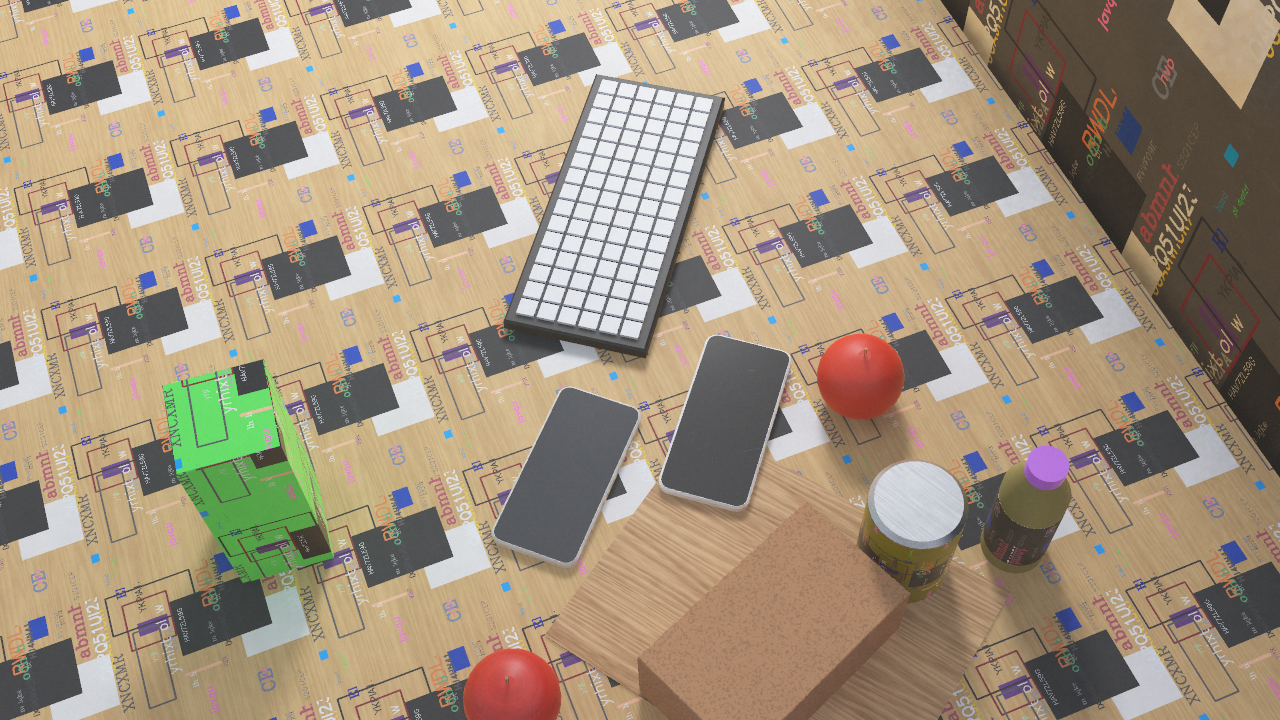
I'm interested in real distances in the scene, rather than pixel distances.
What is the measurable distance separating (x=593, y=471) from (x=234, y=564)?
0.969 ft

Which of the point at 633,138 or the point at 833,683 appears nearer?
the point at 833,683

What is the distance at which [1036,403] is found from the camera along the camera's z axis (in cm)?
126.6

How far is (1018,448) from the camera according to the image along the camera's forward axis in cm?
124.4

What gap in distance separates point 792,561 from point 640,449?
0.634 feet

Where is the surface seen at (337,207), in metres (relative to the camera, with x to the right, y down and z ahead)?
(-0.284, -0.143, 1.395)

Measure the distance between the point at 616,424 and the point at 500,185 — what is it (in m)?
0.288

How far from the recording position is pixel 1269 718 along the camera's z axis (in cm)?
111.7

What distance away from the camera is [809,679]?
1066 millimetres

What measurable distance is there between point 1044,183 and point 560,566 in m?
0.587

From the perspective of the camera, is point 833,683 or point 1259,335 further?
point 1259,335

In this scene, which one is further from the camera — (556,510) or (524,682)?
(556,510)

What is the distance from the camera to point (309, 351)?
1.311m

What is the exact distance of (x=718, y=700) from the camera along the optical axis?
1059 mm

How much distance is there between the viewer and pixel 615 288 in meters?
1.318

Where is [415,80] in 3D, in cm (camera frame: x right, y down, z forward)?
(-22.3, -27.8, 147.7)

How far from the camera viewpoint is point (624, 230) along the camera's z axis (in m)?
1.352

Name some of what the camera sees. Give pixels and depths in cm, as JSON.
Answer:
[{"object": "phone", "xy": [567, 477], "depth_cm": 123.0}, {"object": "can", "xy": [914, 524], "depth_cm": 108.7}]
